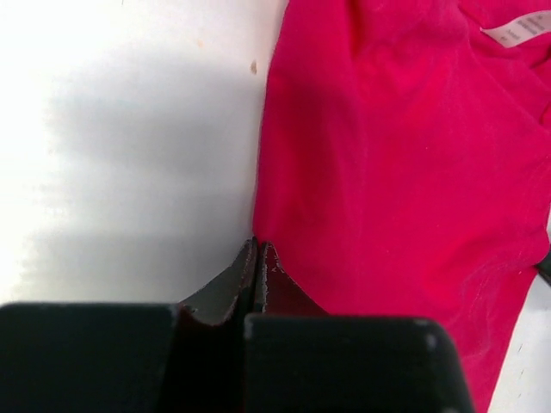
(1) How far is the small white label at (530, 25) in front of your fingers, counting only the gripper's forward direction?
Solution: 11.4 cm
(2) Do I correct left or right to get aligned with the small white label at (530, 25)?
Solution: Right
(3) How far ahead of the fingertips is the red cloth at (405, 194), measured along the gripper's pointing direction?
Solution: 4.2 cm
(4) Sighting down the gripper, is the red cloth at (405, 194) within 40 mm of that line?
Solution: No
